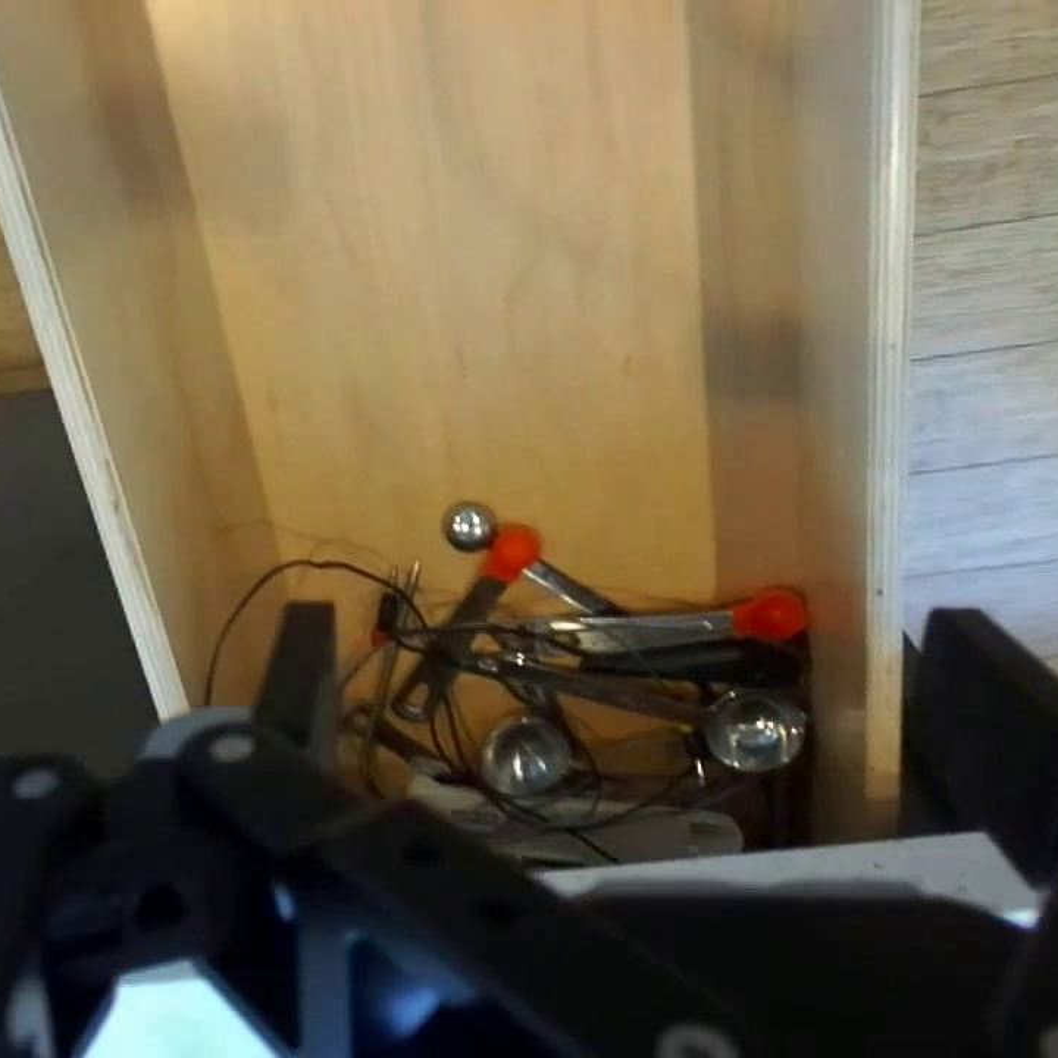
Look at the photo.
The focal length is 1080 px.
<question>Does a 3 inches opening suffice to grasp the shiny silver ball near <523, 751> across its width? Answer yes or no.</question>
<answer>Yes</answer>
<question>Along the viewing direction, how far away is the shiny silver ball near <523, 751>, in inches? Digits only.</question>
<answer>18</answer>
